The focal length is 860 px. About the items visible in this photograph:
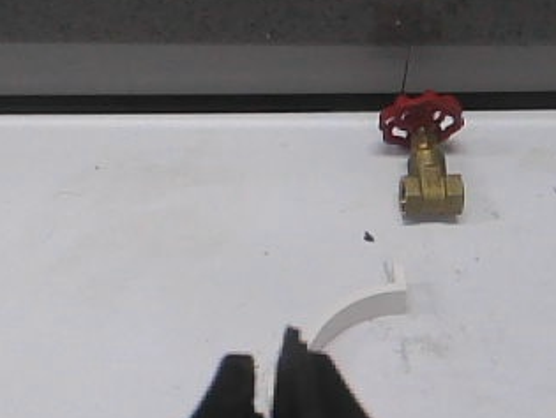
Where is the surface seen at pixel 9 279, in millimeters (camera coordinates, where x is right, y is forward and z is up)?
(-145, 469, -38)

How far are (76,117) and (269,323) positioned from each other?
207 millimetres

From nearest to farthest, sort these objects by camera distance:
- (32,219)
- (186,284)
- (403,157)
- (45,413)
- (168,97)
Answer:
(45,413)
(186,284)
(32,219)
(403,157)
(168,97)

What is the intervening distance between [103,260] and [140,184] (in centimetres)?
6.1

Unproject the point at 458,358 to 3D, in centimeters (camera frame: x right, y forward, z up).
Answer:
(9.1, 43.6, -7.6)

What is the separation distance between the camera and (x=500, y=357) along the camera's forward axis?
437 millimetres

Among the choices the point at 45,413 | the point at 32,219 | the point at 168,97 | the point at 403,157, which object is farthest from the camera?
the point at 168,97

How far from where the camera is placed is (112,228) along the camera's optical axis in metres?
0.496

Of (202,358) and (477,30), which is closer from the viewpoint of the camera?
(202,358)

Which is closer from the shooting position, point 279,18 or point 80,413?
point 80,413

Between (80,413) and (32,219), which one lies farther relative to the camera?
(32,219)

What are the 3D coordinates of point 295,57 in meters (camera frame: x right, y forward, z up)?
(0.011, 0.545, 0.095)

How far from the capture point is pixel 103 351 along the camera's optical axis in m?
0.437

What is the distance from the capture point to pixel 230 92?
22.46 inches

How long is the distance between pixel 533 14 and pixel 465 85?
70mm

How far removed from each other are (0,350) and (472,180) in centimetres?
28.6

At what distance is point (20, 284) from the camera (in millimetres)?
466

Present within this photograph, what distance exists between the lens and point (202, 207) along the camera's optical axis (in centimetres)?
50.9

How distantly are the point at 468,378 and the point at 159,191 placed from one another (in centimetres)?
21.0

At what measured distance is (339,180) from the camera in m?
0.524

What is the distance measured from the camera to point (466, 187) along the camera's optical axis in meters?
0.522

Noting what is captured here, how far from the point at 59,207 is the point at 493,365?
0.852 feet

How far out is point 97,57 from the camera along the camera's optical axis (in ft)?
1.782
